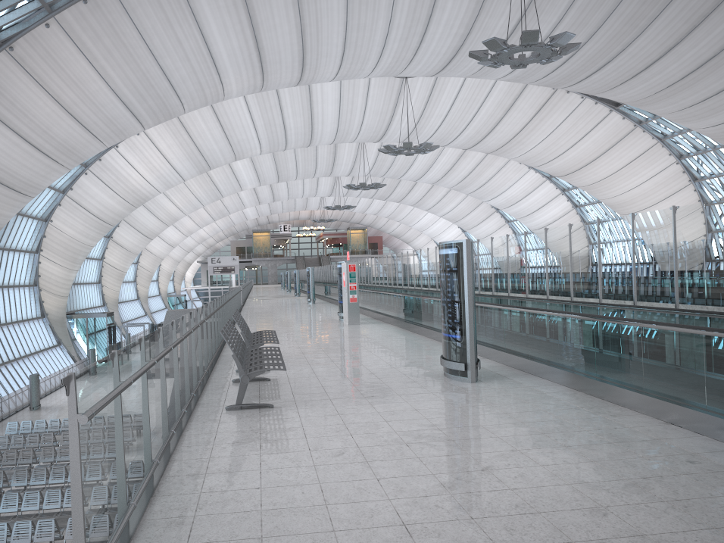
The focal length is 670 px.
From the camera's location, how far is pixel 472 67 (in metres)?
34.8

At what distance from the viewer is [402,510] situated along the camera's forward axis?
165 inches

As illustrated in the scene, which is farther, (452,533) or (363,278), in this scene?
(363,278)

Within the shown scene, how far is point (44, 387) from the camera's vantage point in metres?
39.0

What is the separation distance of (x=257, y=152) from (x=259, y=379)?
43144 millimetres

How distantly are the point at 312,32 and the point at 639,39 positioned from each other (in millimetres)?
15178

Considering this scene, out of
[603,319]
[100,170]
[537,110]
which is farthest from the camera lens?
[537,110]

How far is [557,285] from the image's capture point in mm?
12164

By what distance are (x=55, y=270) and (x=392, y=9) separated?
101ft

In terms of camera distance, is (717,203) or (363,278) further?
(363,278)

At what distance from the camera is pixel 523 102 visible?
46974mm

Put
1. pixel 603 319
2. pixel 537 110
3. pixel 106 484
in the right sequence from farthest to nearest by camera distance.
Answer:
pixel 537 110
pixel 603 319
pixel 106 484

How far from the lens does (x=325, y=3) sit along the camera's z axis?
90.3 feet

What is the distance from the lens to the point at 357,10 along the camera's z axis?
28.3 meters

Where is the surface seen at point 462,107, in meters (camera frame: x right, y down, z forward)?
(7.07, -11.58, 47.44)

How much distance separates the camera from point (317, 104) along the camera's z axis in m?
45.5

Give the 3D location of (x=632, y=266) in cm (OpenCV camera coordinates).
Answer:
(386, -6, 965)

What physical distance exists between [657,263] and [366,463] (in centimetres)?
575

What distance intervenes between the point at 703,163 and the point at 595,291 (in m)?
42.7

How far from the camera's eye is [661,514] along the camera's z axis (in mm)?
3991

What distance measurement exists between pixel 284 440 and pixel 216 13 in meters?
24.2

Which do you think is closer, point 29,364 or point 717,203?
point 717,203

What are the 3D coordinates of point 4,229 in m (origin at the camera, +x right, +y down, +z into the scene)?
(-20.21, -2.36, 37.71)
